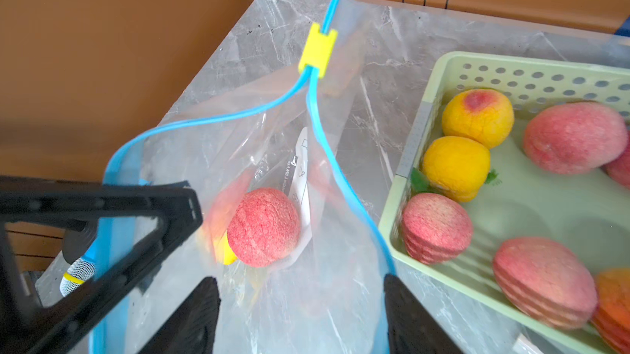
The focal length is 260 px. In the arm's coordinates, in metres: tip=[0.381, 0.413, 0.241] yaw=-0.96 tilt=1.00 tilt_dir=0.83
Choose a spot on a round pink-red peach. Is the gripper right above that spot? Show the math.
Round pink-red peach: at (263, 227)
Spot straight below the gripper: (366, 295)
Offset right in the image ~ -0.078 m
Offset up in the image ~ 0.052 m
Image right, in the arm's axes = (cos(yaw), sin(yaw)) = (cos(-0.96), sin(-0.96)) = (0.574, -0.819)
Image up, in the arm's axes = (-sin(yaw), cos(yaw)) = (0.819, 0.574)
Move = offset right * image right + offset up * image up = -0.078 * (0.574, -0.819) + 0.052 * (0.819, 0.574) = (-0.002, 0.094) m
New position = tip + move = (0.381, 0.413) + (-0.002, 0.094) = (0.379, 0.507) m
Length of the move = sqrt((-0.002)**2 + 0.094**2) = 0.094 m
Lined up (within 0.02 m)? 0.094 >= 0.02, so no
